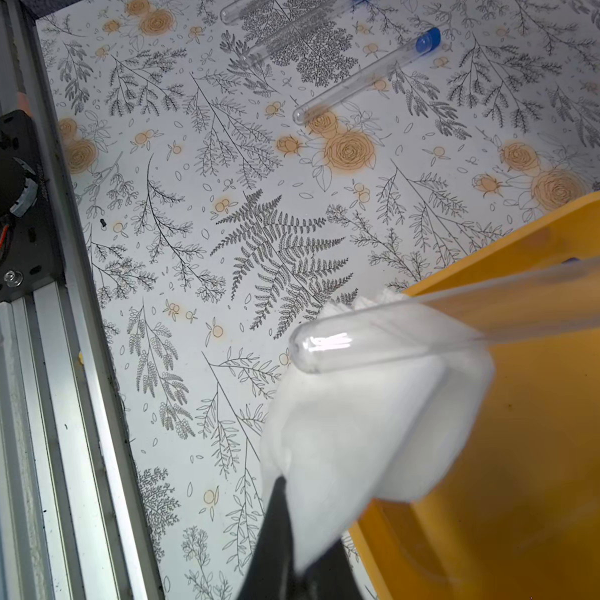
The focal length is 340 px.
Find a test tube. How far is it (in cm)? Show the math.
Position in the image: (424, 44)
Endpoints: (293, 120), (440, 34)
Size in pixels = √((440 − 293)² + (120 − 34)²) = 170 px
Actual size ≈ 15.8 cm
Distance = focal length × actual size ÷ size in pixels = 340 × 15.8 ÷ 170 = 31.6 cm
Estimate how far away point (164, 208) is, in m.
0.302
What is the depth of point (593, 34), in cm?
31.5
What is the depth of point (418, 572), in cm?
19.6
